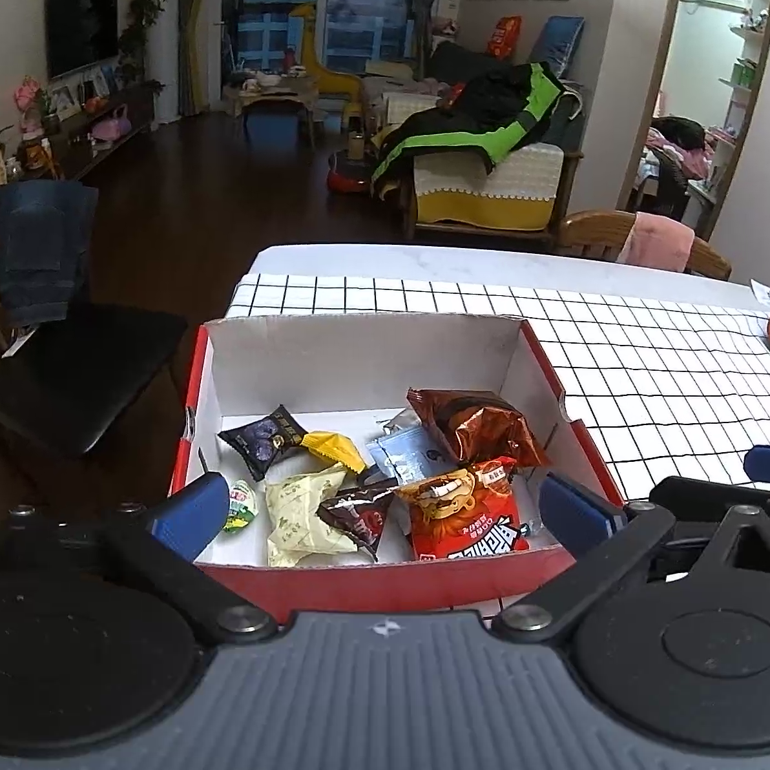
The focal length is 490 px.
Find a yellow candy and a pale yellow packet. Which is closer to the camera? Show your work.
Yellow candy: pixel (334, 449), depth: about 36.3 cm
Pale yellow packet: pixel (307, 515), depth: about 31.4 cm
Comparison: 31.4 < 36.3
Closer: pale yellow packet
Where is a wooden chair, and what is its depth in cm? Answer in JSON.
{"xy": [28, 349], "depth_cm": 87.9}
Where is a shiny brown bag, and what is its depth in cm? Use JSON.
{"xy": [478, 428], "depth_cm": 33.8}
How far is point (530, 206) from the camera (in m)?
2.025
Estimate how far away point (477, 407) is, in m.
0.342
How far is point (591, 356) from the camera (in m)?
0.551
